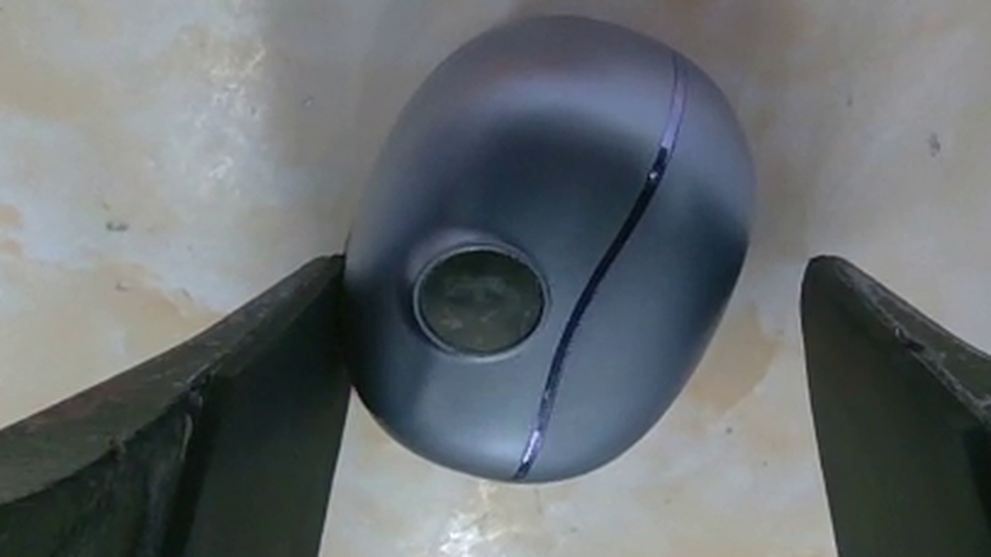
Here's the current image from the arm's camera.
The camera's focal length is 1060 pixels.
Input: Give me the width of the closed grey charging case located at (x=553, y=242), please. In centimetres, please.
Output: Best guess: 4.6 centimetres.
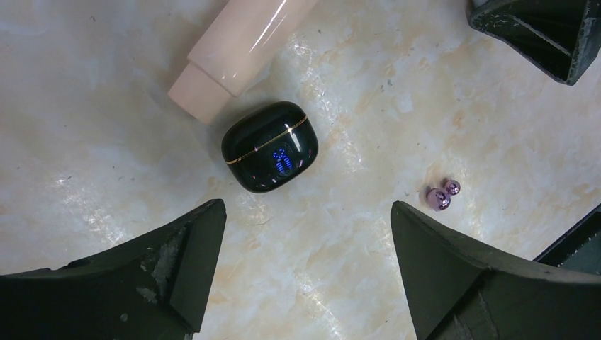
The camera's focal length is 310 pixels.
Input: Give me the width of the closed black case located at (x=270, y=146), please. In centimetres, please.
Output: Best guess: 5.2 centimetres.
